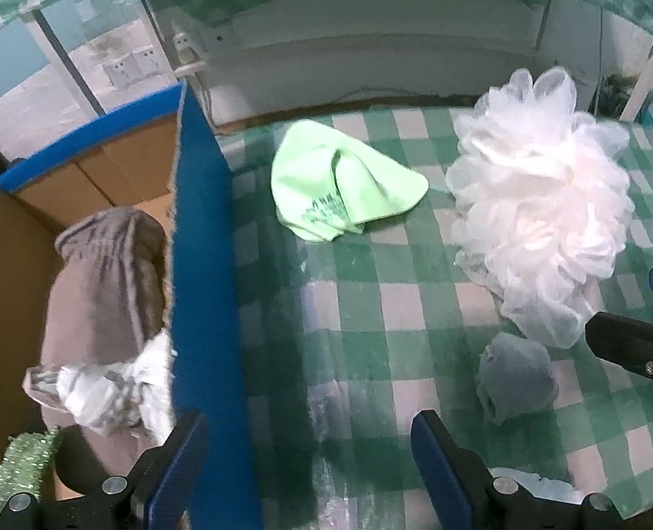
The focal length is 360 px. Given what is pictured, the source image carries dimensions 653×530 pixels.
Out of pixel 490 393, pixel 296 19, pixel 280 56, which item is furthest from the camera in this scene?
pixel 280 56

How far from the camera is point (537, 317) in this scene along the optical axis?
201mm

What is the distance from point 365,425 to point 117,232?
21.8cm

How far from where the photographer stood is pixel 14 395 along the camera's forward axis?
0.680 ft

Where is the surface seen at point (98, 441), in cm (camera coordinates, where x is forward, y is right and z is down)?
(17.4, -15.0, 11.0)

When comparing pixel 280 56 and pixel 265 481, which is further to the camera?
pixel 280 56

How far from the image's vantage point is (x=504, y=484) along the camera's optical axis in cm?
6.5

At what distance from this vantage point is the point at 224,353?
194mm

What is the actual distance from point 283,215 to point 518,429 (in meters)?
0.23

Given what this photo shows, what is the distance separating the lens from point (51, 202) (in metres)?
0.28

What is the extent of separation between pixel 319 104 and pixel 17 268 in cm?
83.3

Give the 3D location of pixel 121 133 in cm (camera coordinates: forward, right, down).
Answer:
(24.6, -16.6, -11.6)

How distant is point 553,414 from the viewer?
0.20 meters

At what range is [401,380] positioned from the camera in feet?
0.71

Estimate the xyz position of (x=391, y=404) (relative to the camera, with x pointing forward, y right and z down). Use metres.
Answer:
(0.207, 0.042, 0.086)

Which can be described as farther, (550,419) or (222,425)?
(550,419)

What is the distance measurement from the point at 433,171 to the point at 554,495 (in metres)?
0.28

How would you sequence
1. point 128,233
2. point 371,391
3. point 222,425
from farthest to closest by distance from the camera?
point 128,233
point 371,391
point 222,425

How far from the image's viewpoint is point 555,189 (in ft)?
0.57

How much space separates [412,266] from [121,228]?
21.9cm

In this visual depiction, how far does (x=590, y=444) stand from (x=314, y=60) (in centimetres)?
89.5

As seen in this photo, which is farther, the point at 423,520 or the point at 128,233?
the point at 128,233

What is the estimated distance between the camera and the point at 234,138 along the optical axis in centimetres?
34.3
